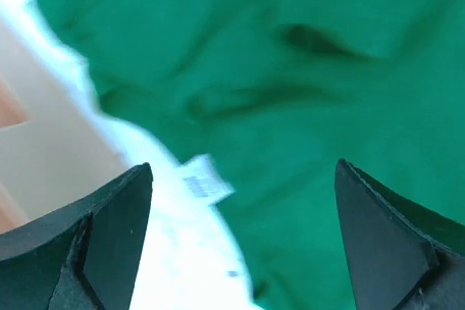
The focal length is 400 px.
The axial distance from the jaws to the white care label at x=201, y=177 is 6 centimetres.
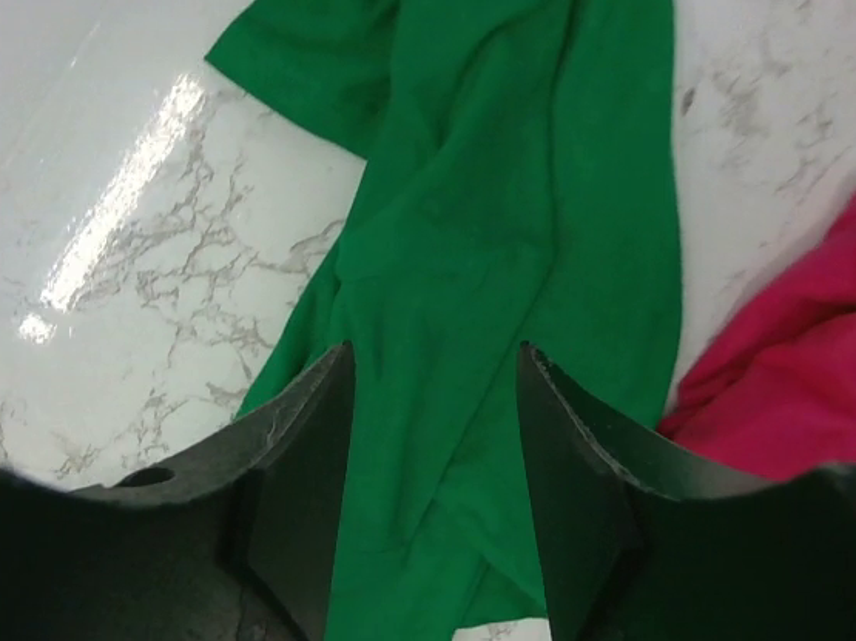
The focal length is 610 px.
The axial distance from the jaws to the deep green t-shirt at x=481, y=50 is 16 centimetres.
